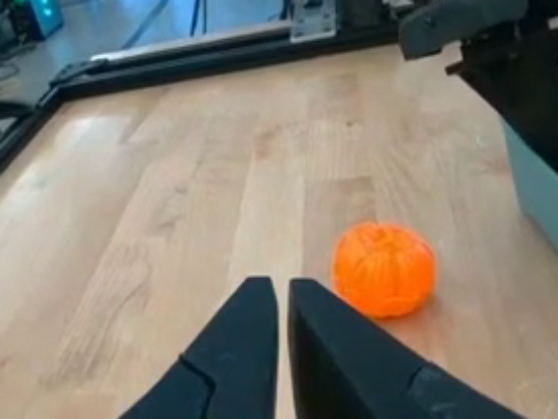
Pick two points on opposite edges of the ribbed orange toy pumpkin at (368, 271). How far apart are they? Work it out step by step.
Physical size ≈ 5.1 cm
Edges: (332, 271), (435, 271)
Size in the image = 435 - 332 = 103 px
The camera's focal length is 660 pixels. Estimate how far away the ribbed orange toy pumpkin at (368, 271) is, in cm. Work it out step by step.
Depth = focal length × physical size / size in the image = 660 × 5.1 / 103 = 32.7 cm
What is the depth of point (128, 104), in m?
0.74
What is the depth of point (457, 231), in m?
0.40
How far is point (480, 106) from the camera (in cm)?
53.4
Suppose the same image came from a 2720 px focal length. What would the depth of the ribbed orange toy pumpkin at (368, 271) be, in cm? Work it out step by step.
Depth = focal length × physical size / size in the image = 2720 × 5.1 / 103 = 134.7 cm
